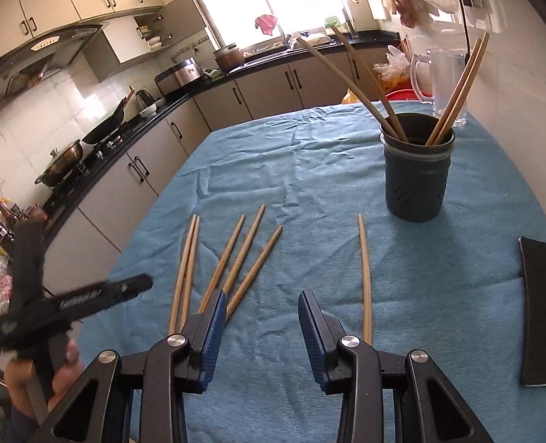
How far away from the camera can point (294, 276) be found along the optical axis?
241 millimetres

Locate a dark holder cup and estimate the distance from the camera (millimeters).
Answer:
(416, 173), 193 millimeters

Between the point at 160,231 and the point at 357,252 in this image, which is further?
the point at 160,231

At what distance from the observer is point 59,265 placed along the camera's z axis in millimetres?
632

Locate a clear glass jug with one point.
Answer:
(440,81)

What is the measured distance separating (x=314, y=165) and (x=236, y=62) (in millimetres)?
1720

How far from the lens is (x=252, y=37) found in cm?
158.4

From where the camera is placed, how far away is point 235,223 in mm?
331

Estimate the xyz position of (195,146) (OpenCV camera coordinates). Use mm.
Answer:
(-532, -529, 1527)

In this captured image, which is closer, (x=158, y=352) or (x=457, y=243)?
(x=158, y=352)

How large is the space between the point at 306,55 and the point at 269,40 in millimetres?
725

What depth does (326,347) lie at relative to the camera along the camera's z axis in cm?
7.3

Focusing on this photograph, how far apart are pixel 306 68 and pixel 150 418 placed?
155.5 cm

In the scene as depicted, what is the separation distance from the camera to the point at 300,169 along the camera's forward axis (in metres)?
0.375

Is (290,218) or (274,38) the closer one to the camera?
(290,218)

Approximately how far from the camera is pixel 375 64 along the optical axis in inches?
38.52

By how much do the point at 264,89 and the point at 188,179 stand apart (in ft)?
3.896

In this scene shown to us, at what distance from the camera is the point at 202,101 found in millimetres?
1504

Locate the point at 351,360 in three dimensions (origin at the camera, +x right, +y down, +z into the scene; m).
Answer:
(0.028, 0.047, 0.068)
